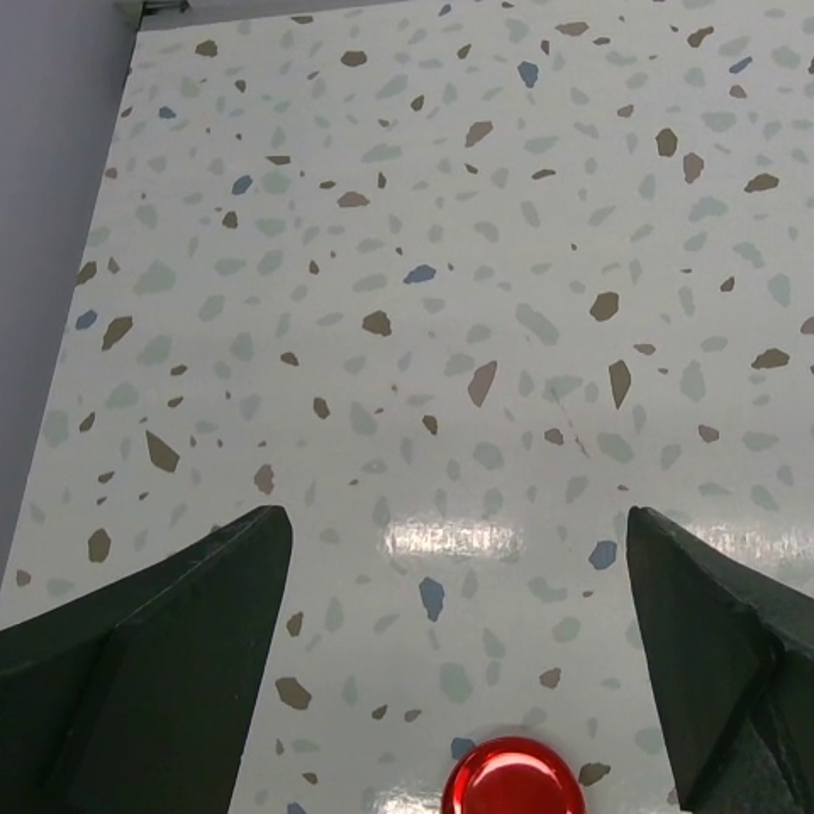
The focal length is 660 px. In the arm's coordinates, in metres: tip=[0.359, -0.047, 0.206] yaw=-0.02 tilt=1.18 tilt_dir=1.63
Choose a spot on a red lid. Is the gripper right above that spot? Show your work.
Red lid: pixel (509, 775)
Where the gripper would land: (540, 587)
Gap right in the image ≈ -0.013 m
Gap up in the image ≈ -0.082 m
Image right, in the arm's axes = (cos(yaw), sin(yaw)) = (cos(-0.02), sin(-0.02)) = (1.000, -0.020)
Image up, in the arm's axes = (-sin(yaw), cos(yaw)) = (0.020, 1.000)
Move = gap right · image right + gap up · image up = -0.013 · (1.000, -0.020) + (-0.082) · (0.020, 1.000) = (-0.015, -0.082) m
Target = tip + move = (0.359, -0.047) + (-0.015, -0.082) = (0.344, -0.129) m
Length of the move = √((-0.015)² + (-0.082)²) = 0.083 m
Lined up (within 0.02 m)? 0.083 ≥ 0.02, so no
